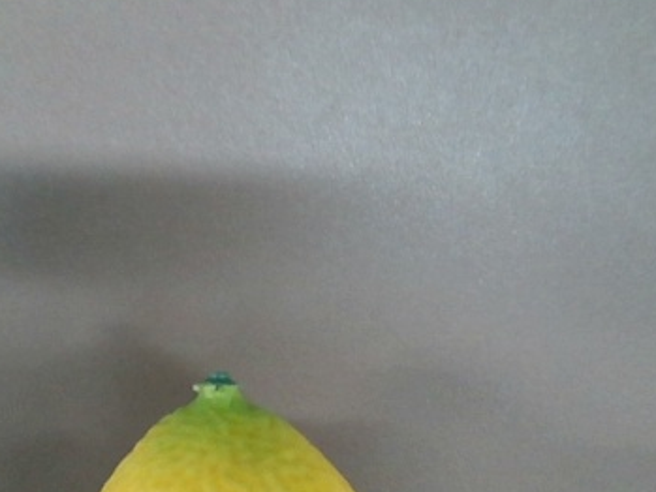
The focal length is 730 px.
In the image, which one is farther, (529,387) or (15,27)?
(529,387)

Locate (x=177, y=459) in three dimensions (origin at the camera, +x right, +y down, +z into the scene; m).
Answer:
(-0.027, 0.038, 0.128)

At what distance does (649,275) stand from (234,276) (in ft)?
0.39

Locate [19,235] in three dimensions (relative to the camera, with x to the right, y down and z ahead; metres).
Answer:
(-0.087, -0.003, 0.199)

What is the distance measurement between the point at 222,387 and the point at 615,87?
138 mm

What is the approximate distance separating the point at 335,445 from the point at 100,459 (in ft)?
0.23

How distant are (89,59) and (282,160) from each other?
2.34 inches

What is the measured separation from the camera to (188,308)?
205 mm

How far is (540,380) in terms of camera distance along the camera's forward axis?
0.708ft

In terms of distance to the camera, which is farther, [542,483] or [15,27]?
[542,483]

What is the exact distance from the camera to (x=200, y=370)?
20.8 centimetres

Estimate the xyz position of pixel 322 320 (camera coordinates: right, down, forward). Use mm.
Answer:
(-2, 21, 209)

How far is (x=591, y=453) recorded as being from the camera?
219mm

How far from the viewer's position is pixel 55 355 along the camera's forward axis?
204mm

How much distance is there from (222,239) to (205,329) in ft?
0.09

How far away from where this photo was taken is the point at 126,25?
19.6 cm

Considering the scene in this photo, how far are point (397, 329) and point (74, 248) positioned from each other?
0.10m

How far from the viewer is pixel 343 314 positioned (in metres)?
0.21

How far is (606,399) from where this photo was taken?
0.22 m

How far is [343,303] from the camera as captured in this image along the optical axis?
8.21 inches
